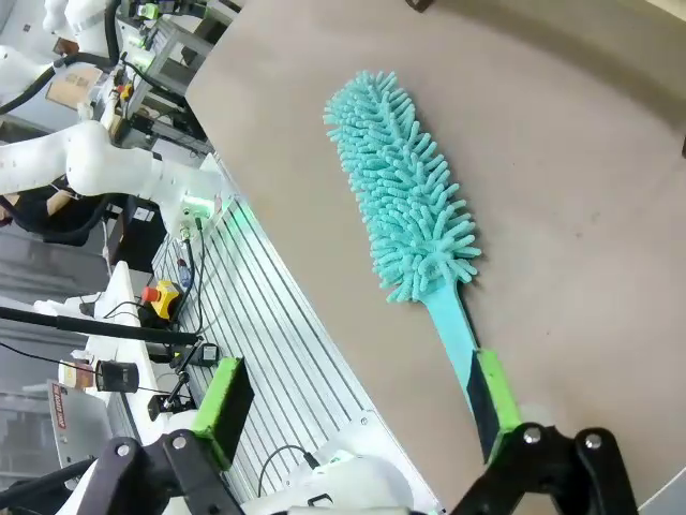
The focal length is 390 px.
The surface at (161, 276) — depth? 106.7 cm
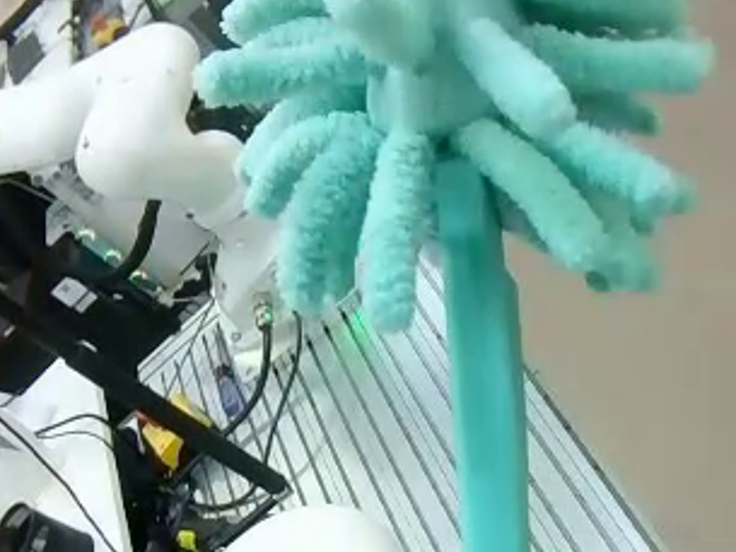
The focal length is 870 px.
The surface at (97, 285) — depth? 238.5 cm
